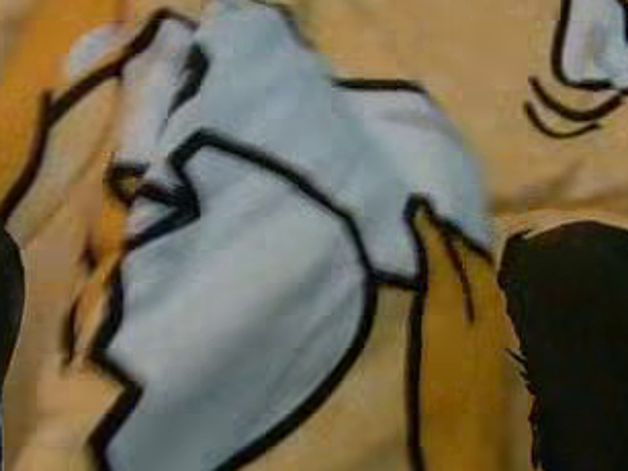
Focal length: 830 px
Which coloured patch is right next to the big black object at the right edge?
An orange-brown patch is right next to the black object.
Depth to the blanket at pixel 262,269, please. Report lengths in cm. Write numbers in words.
twenty-five centimetres
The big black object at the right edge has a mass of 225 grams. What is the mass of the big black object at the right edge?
Its mass is 225 grams.
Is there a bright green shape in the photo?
No, there is no bright green shape in the photo.
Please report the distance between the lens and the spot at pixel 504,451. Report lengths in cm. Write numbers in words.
thirty centimetres
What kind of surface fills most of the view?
Cartoon-printed cloth
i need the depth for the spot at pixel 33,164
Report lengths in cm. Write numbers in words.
twenty-seven centimetres
